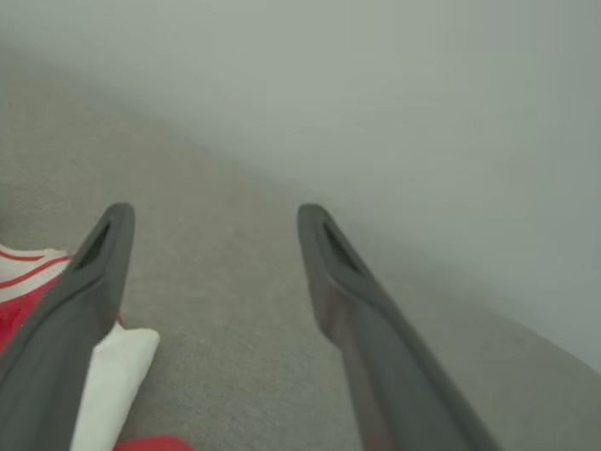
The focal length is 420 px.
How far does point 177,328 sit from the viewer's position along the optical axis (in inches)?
11.02

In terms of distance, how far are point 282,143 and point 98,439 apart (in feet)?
1.318

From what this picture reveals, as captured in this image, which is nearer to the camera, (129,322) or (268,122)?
(129,322)

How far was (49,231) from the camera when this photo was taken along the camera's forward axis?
0.927ft

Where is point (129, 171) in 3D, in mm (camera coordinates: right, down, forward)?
(-157, -50, 361)

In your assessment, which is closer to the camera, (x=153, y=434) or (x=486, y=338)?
(x=153, y=434)

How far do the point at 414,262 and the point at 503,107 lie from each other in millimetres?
227

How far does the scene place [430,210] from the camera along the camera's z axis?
1.756ft

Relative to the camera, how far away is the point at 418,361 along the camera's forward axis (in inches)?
2.91

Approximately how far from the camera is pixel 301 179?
1.810 ft

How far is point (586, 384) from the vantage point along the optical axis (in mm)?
433

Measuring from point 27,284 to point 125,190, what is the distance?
0.410 ft

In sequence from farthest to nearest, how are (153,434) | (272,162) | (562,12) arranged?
1. (272,162)
2. (562,12)
3. (153,434)

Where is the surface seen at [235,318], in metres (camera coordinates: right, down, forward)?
(-0.047, 0.067, 0.306)

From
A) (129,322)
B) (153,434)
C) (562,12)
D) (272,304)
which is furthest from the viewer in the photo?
(562,12)

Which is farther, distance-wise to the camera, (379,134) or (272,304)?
(379,134)

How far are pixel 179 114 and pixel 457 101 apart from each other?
0.327 meters

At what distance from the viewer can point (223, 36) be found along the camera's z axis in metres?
0.450

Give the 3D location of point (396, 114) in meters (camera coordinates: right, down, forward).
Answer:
(0.102, -0.121, 0.468)

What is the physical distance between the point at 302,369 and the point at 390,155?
286 millimetres

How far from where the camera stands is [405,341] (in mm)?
77

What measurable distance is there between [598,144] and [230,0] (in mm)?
388

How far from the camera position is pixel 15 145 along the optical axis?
324 mm
